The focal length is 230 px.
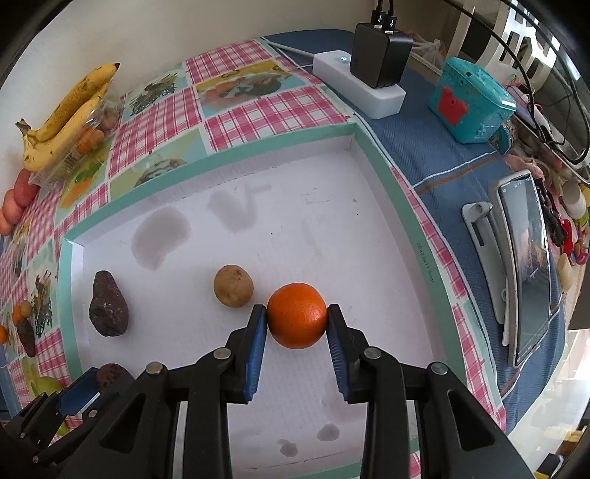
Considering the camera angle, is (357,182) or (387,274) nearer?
(387,274)

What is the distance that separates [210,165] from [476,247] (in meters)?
0.229

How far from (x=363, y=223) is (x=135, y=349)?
0.659 feet

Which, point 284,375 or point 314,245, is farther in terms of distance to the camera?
point 314,245

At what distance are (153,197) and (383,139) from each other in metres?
0.210

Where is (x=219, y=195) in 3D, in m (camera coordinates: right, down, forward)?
(-0.059, -0.045, 0.167)

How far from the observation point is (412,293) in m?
0.141

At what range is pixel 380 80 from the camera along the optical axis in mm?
158

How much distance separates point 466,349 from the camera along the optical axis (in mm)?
127

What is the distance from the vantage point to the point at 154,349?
134 mm

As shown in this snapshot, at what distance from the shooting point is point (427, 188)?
0.165 metres

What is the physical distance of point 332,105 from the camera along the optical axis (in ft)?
0.609

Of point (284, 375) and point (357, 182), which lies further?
point (357, 182)

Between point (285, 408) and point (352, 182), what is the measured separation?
0.170 meters

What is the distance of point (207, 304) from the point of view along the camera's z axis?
14.3 centimetres

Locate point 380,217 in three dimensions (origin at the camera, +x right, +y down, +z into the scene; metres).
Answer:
(0.064, -0.026, 0.157)

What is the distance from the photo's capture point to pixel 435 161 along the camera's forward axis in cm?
17.3
